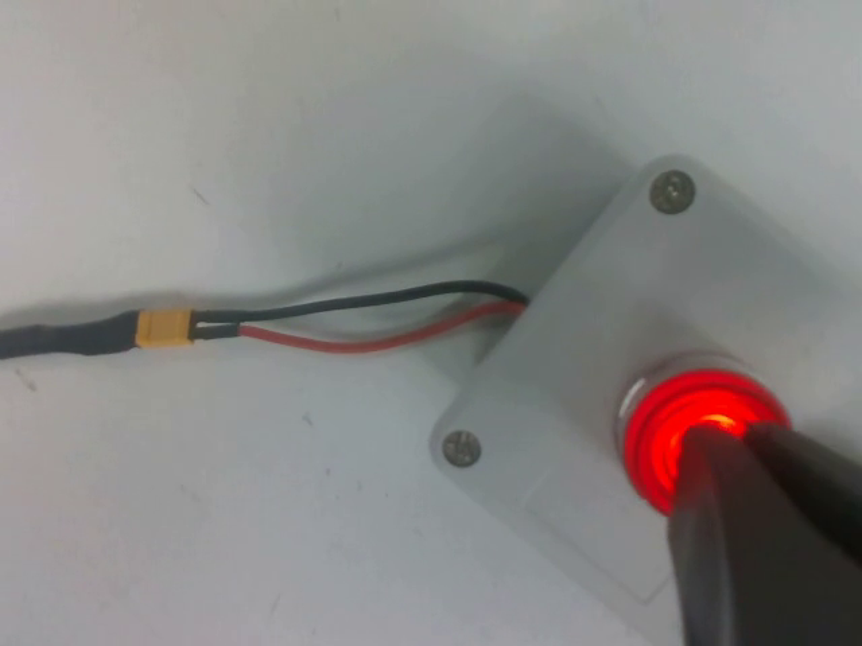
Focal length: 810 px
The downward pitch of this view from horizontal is 78 degrees.
